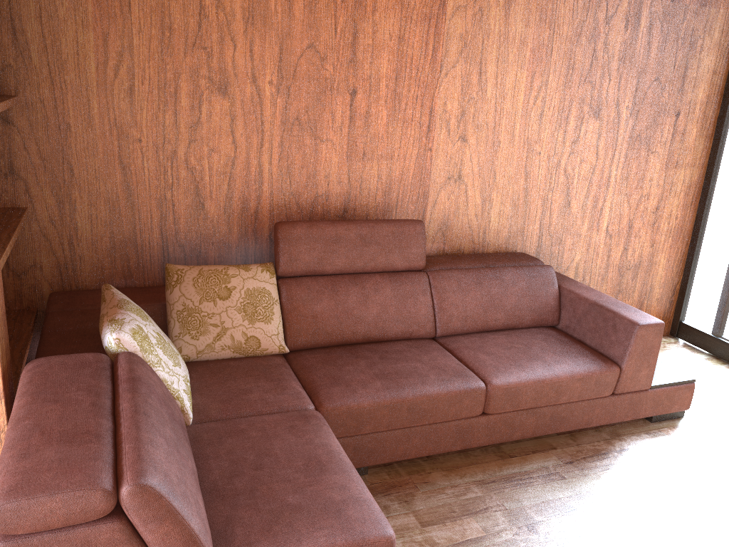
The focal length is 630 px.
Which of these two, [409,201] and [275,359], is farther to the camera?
[409,201]

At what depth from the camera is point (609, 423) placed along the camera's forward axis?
255 cm

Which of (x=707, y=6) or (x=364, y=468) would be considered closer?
(x=364, y=468)

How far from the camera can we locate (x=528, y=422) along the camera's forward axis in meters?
2.37

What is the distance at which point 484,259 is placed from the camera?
9.36 feet

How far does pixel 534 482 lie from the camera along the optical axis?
2200mm

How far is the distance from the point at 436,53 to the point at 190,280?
1.37 metres

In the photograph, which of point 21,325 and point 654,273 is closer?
point 21,325

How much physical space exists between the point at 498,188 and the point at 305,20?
3.78 feet

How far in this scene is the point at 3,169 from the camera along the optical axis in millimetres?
2161

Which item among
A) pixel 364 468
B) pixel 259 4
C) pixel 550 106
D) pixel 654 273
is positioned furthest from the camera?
pixel 654 273

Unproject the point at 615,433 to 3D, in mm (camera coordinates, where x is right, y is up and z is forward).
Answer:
(978, -635, 2565)

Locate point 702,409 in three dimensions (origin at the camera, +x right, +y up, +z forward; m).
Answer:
(1.46, -0.59, 2.82)

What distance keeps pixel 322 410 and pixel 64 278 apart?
3.68 ft

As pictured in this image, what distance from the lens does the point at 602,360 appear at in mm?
2490

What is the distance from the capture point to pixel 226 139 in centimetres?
241

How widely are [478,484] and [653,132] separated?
6.77 ft

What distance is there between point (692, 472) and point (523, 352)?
74 cm

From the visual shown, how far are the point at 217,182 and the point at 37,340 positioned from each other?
0.89m

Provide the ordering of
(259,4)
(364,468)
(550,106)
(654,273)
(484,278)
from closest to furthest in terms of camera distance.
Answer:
(364,468), (259,4), (484,278), (550,106), (654,273)

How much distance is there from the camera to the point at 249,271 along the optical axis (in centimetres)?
233

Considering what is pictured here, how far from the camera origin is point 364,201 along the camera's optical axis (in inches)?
107

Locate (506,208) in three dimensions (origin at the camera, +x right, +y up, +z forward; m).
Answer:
(0.62, 0.33, 2.99)
